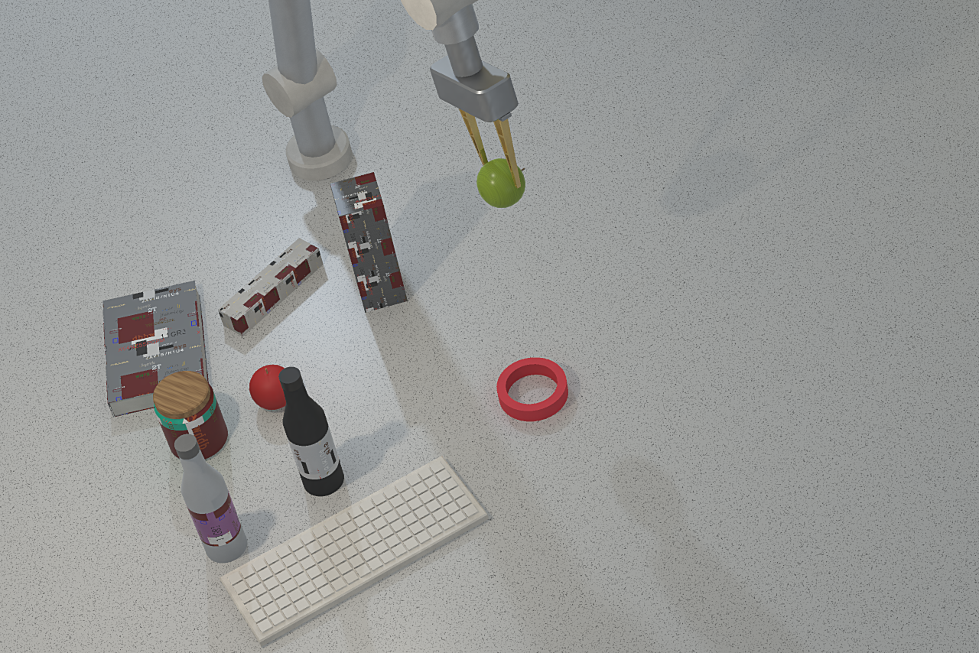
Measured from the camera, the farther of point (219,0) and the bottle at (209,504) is point (219,0).
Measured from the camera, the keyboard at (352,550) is 2.76 metres away.
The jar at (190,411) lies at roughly 2.85 metres from the camera.
